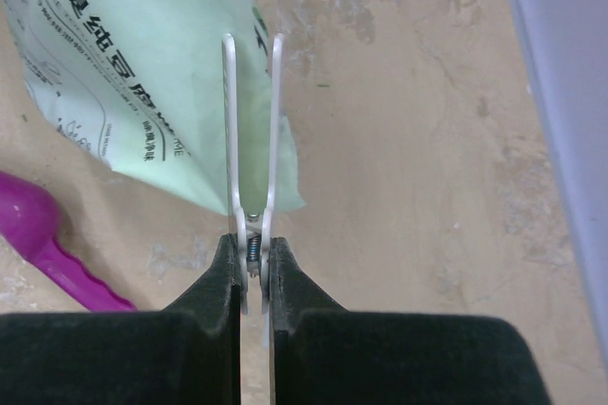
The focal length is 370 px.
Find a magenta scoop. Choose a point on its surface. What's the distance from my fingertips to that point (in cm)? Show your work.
Where the fingertips would meet: at (256, 244), depth: about 15.0 cm
Magenta scoop: at (13, 204), depth: about 27.2 cm
Ahead = object depth - fingertip depth = 27.2 - 15.0 = 12.2 cm
Right of the fingertips: about -18.2 cm
Down from the fingertips: about -1.6 cm
Total distance = sqrt(ahead^2 + right^2 + down^2) = sqrt(12.2^2 + (-18.2)^2 + (-1.6)^2) = 22.0 cm
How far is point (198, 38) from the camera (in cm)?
12.4
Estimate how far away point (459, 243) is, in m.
0.406
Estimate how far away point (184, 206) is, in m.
0.348
